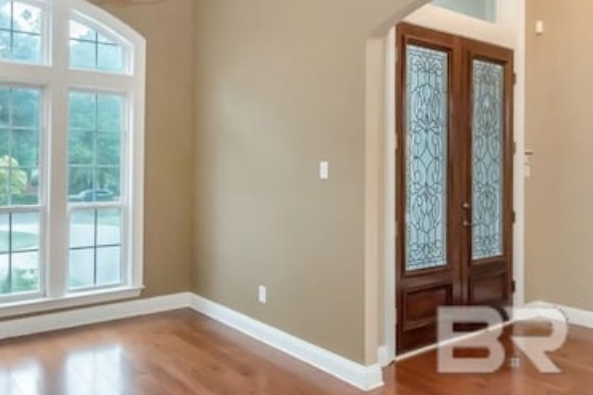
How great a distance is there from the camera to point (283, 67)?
3.82 metres

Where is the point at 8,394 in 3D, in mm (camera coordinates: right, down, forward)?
(-1781, 1217, 2929)

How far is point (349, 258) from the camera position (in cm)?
345

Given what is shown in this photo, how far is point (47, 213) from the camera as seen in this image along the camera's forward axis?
4.04 meters

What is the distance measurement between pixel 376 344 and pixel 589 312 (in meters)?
2.54

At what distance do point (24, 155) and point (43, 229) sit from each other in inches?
25.8

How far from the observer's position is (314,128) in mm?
3617

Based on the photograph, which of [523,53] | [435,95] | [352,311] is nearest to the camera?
[352,311]

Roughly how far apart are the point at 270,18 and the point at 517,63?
8.17ft

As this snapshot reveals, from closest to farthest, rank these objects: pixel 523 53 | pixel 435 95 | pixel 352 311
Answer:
1. pixel 352 311
2. pixel 435 95
3. pixel 523 53

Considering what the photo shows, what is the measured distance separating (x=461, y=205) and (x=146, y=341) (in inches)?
111

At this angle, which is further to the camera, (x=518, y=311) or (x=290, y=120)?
(x=518, y=311)

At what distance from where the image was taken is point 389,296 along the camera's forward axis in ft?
12.3

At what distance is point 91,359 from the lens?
3536mm

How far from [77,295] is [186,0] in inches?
119

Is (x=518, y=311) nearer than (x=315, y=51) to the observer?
No

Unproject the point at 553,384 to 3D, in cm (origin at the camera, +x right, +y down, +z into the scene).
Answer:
(164, 120, 359)

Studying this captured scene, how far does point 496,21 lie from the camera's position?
4986 millimetres

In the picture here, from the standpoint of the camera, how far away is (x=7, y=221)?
389 centimetres

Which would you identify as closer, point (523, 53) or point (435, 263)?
point (435, 263)

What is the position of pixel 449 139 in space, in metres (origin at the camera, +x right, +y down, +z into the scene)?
(1.23, -0.48, 4.25)

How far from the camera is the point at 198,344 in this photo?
3.95 meters

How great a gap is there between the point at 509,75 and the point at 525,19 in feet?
1.94
